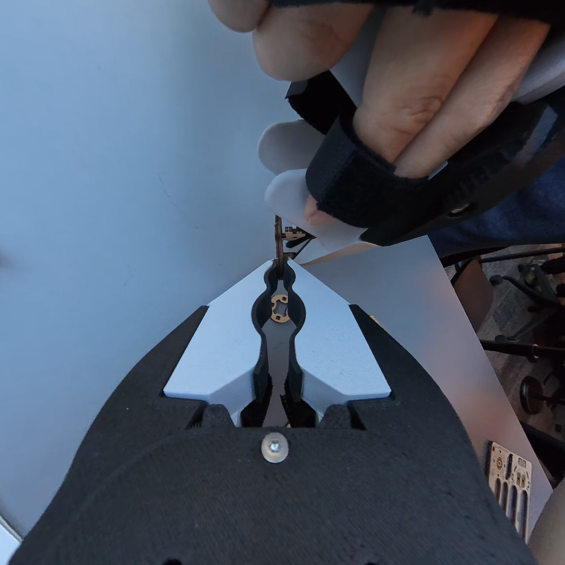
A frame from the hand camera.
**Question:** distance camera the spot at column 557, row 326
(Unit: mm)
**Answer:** 1766 millimetres

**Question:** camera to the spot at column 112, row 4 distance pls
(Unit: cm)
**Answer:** 16.2 centimetres

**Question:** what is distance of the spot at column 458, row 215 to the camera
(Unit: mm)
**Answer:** 81 millimetres

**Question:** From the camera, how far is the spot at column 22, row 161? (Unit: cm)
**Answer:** 13.3 centimetres

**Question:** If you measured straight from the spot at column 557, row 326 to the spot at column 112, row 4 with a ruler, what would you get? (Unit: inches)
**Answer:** 108.0 inches

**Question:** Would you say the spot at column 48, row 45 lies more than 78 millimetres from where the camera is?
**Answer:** yes

